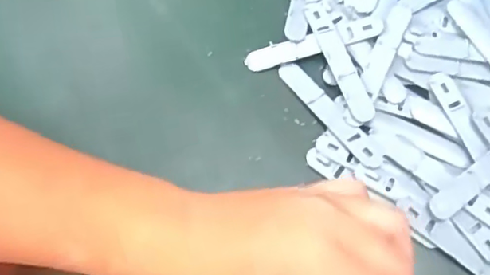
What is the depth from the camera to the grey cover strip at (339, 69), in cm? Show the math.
Edge pixels: (311, 3), (368, 122)
Actual span across the view ~ 8.9 cm
Span in pixels = sqrt((368 - 311)**2 + (122 - 3)**2) = 132 px
Focal length ~ 560 px
Depth = focal length * actual span / span in pixels = 560 * 8.9 / 132 = 37.8 cm
